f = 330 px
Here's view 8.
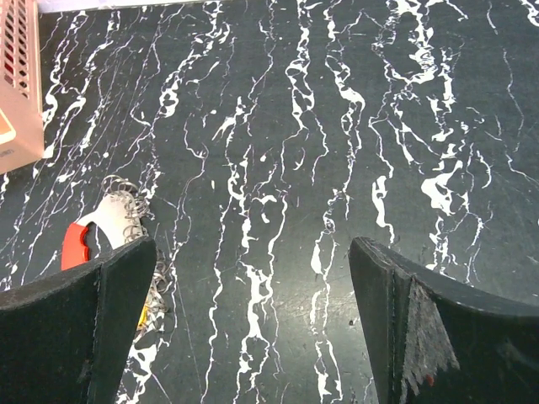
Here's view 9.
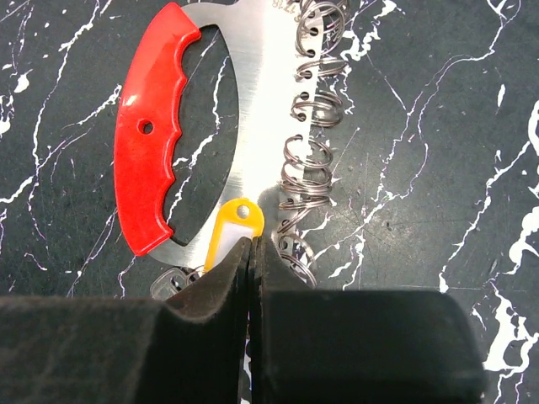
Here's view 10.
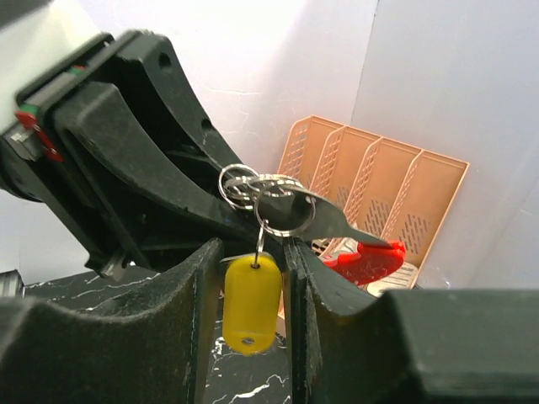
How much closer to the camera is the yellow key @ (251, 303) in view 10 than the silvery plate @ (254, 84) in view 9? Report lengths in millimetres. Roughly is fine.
27 mm
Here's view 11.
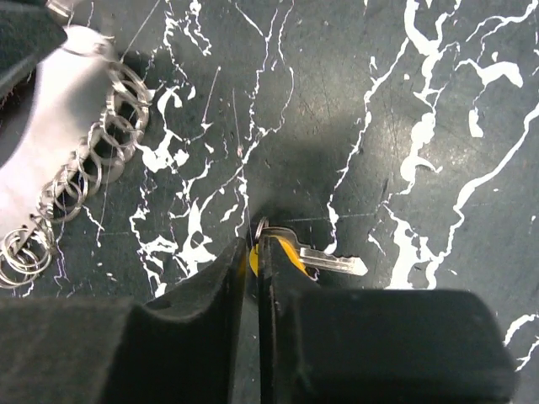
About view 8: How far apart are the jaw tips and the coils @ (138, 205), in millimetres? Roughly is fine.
~241 mm
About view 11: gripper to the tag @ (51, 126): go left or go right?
left
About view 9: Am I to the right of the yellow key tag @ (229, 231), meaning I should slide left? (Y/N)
Y
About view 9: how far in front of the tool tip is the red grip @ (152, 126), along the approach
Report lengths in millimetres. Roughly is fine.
~44 mm
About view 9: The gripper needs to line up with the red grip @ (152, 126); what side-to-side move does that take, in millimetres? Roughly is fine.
left 46 mm
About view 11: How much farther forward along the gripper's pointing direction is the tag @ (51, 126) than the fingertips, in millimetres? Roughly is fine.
~60 mm
